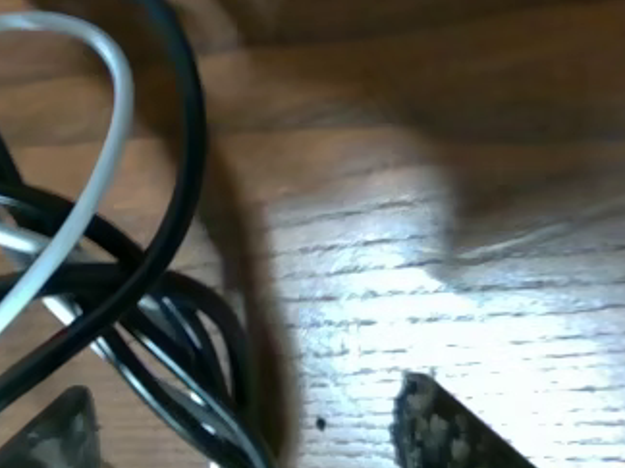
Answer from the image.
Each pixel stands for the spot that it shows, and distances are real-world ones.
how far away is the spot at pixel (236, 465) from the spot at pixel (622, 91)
Around 9.1 cm
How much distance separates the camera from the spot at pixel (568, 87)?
Around 10.0 cm
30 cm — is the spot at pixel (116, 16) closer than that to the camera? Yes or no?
Yes
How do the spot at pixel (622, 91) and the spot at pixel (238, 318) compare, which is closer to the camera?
The spot at pixel (622, 91)
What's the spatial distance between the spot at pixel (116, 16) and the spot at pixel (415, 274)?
Around 7.3 cm
